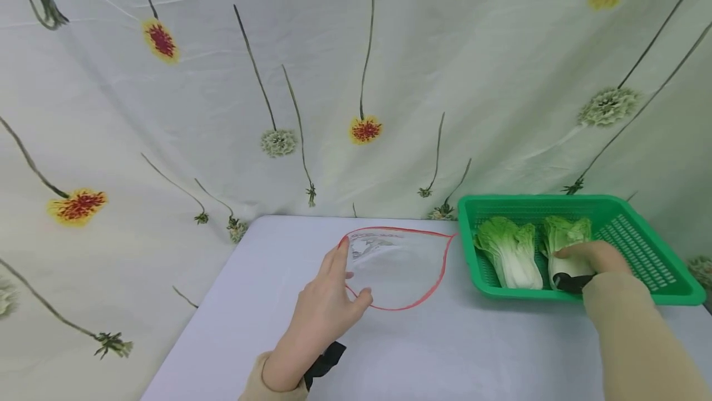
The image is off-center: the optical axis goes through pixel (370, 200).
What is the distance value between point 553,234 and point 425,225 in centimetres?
28.6

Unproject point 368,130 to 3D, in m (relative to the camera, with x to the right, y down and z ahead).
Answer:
(-0.003, -0.149, 0.514)

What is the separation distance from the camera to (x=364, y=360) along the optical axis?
0.491 m

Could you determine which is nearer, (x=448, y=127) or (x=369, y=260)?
(x=448, y=127)

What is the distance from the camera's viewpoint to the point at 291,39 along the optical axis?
408mm

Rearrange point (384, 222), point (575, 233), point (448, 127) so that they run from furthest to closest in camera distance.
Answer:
point (384, 222) → point (575, 233) → point (448, 127)

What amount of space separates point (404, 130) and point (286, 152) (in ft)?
0.846

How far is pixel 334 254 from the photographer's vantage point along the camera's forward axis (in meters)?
0.364

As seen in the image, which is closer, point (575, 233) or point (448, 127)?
point (448, 127)

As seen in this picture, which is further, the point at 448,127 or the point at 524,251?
the point at 524,251

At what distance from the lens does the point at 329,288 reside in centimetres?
32.0

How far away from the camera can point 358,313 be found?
322 mm

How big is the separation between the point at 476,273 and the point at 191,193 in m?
0.630

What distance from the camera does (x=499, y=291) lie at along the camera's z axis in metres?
0.471

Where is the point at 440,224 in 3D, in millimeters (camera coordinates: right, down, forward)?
(190, 70, 720)

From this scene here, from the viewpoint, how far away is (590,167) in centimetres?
53.4

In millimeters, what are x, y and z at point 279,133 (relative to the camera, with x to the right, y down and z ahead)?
(-181, -149, 538)

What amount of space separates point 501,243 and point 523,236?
0.158 feet

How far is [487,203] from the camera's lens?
0.642m

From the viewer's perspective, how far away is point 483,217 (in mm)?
636

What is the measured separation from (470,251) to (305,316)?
13.75 inches

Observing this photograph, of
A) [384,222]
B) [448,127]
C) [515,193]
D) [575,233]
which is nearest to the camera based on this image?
[448,127]

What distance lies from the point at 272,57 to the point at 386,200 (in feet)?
1.336
